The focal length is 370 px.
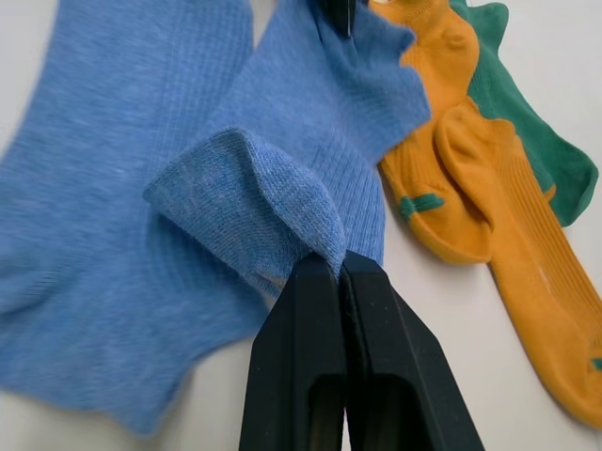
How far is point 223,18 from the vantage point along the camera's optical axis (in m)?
0.174

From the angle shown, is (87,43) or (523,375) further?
(523,375)

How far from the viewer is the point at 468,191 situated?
0.211m

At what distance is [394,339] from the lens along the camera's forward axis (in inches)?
2.46

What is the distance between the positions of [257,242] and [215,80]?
90 millimetres

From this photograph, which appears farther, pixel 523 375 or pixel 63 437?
pixel 523 375

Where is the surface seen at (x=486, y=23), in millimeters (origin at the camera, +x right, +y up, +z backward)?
(151, 164, -294)

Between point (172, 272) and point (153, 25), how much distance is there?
4.27 inches

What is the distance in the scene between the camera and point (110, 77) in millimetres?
139

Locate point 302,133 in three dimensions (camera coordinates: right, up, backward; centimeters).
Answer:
(0.1, 3.6, -14.9)

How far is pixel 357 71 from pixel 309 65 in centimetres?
2.7

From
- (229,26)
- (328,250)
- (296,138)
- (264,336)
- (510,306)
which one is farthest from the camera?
(510,306)

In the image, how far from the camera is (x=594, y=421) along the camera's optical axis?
198 millimetres

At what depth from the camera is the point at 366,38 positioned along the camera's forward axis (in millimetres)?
189

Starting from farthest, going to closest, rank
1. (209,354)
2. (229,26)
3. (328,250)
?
(229,26)
(209,354)
(328,250)

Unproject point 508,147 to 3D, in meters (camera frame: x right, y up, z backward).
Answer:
(0.138, 0.051, -0.241)

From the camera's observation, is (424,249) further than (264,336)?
Yes

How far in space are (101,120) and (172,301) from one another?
0.230 feet

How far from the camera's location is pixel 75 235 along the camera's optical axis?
0.113 m

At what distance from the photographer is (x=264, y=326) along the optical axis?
69 millimetres

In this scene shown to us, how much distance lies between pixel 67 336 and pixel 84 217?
1.44 inches

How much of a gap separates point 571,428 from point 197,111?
25.4 centimetres

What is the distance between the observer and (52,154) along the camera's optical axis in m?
0.121
